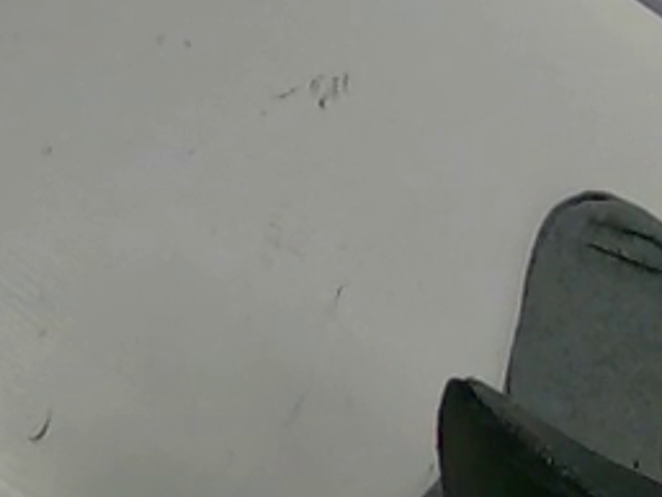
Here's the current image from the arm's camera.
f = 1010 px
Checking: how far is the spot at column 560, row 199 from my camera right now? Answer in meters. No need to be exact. 0.53
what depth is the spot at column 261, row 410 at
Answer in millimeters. 419
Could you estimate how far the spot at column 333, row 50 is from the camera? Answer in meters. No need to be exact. 0.50
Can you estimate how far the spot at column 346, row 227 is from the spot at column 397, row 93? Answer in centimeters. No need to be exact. 8
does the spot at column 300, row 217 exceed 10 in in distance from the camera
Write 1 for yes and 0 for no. 1
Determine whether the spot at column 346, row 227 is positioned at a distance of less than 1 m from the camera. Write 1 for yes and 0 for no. 1
